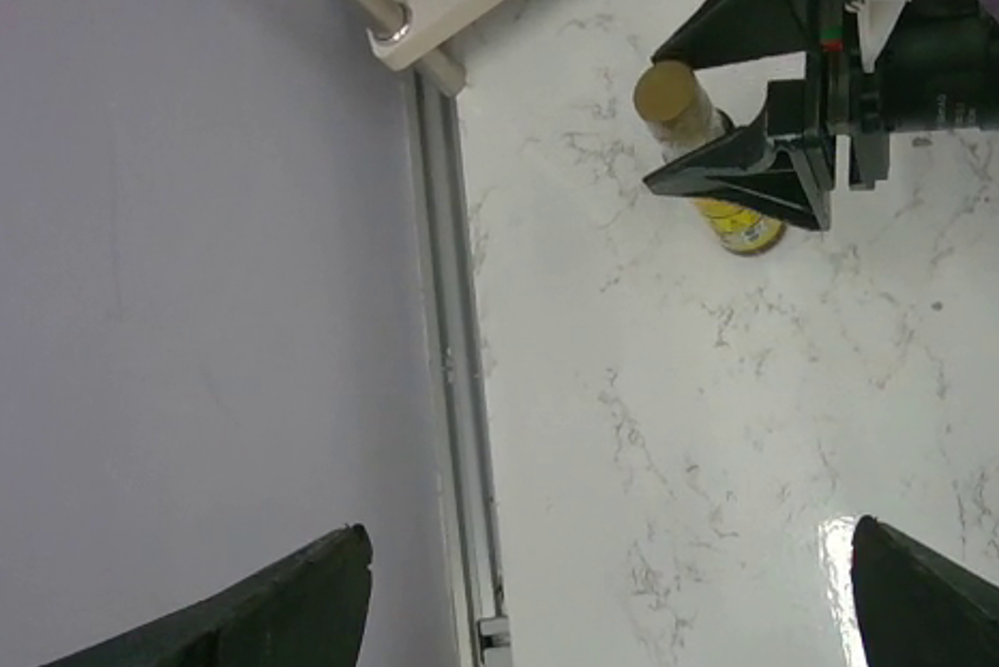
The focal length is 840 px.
**Question:** How far ahead of your fingertips is the bottle seen at [674, 101], counting only the way the gripper faces?
[A] 5.5 inches [B] 9.9 inches [C] 3.1 inches
**Answer:** [B]

**Question:** Determine the left-right offset of the bottle seen at [674, 101] from the fingertips.
[A] left: 1.0 inches [B] right: 1.0 inches
**Answer:** [B]

